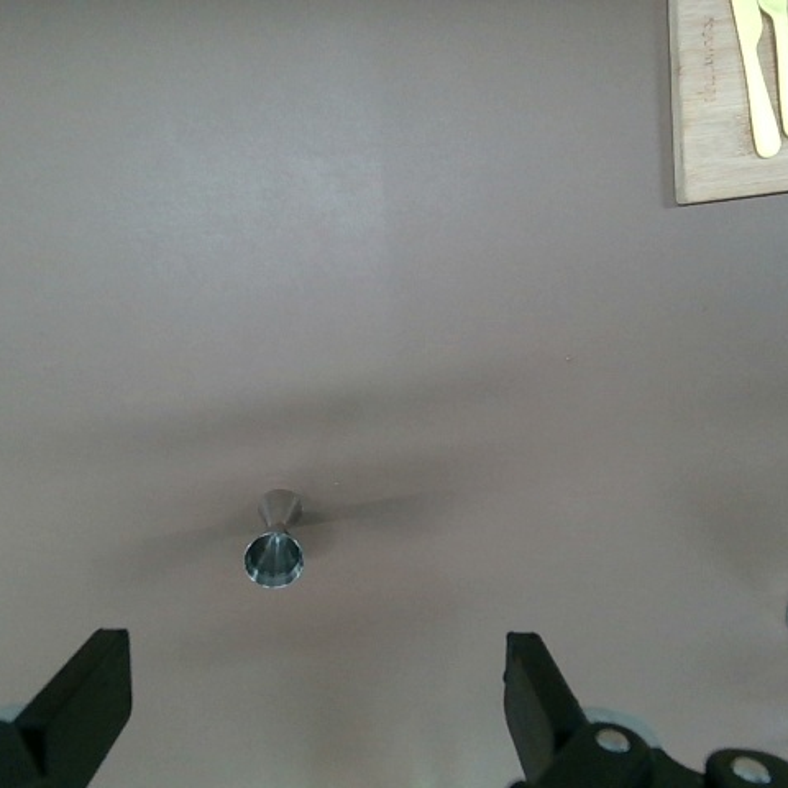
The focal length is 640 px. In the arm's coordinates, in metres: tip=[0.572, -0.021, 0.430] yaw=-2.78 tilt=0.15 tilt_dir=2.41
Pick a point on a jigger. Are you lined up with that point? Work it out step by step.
Jigger: pixel (274, 550)
Spot straight below the gripper: (316, 364)
Offset right in the picture ≈ -0.040 m
Offset up in the picture ≈ -0.141 m
Picture right, in the arm's axes = (cos(yaw), sin(yaw)) = (cos(-2.78), sin(-2.78)) = (-0.935, -0.354)
Picture up, in the arm's axes = (-sin(yaw), cos(yaw)) = (0.354, -0.935)
Move = offset right × picture right + offset up × picture up = -0.040 × (-0.935, -0.354) + (-0.141) × (0.354, -0.935) = (-0.013, 0.146) m
Target = tip + move = (0.572, -0.021) + (-0.013, 0.146) = (0.559, 0.125) m
Distance to move = √((-0.013)² + 0.146²) = 0.147 m
Lined up (within 0.02 m)? 0.147 ≥ 0.02, so no
